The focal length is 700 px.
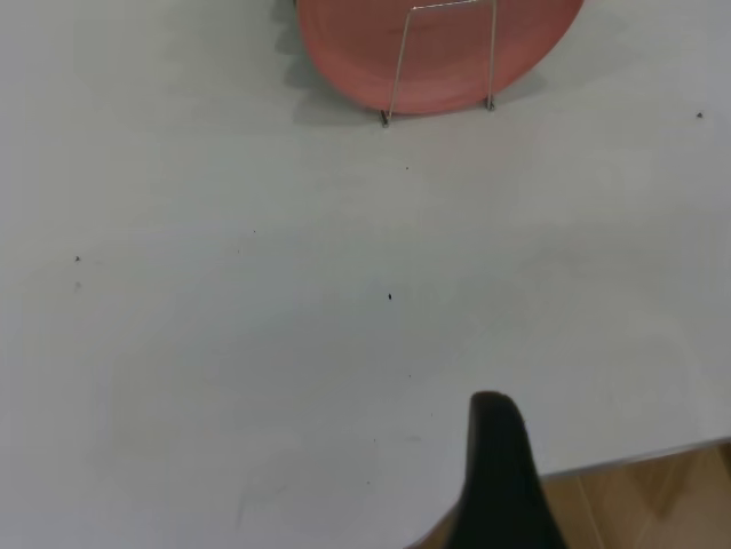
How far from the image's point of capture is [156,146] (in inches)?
20.83

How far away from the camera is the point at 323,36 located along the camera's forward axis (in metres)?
0.493

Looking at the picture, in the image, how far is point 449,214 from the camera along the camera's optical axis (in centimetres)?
49.9

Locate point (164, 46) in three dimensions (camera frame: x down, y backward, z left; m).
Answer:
(-0.185, -0.576, 0.163)

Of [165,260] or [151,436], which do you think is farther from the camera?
[165,260]

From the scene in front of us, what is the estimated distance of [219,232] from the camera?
49.4 centimetres

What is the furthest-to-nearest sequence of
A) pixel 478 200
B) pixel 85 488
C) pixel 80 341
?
pixel 478 200 → pixel 80 341 → pixel 85 488

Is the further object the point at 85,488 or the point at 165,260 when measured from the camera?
the point at 165,260

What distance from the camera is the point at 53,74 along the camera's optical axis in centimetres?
56.3

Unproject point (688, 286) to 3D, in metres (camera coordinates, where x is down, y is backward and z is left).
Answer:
(0.008, -0.470, -0.216)

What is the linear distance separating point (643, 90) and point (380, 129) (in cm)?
20.8

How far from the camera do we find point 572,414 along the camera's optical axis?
0.429 meters

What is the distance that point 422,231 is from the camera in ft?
1.616

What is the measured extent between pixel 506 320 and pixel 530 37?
21.1 centimetres

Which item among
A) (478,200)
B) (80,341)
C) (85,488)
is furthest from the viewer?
(478,200)

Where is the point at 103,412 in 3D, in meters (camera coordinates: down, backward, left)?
(0.085, -0.435, 0.161)

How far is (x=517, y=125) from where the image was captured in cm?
53.5

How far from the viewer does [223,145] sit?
0.529m

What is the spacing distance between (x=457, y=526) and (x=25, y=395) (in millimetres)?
419

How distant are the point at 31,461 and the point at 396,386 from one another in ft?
0.728

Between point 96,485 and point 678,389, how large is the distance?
35.6 cm

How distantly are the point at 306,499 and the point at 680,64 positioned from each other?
17.31 inches

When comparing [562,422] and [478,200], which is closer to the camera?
[562,422]
